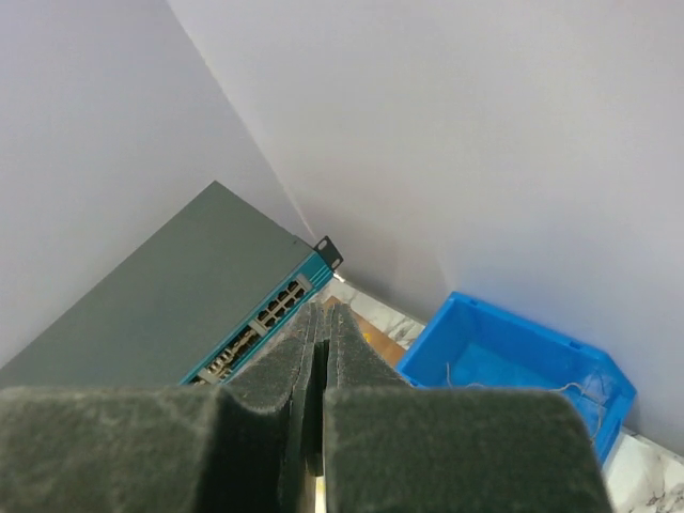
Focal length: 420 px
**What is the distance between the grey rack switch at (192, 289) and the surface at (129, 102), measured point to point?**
11.5 inches.

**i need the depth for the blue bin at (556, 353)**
20.3 inches.

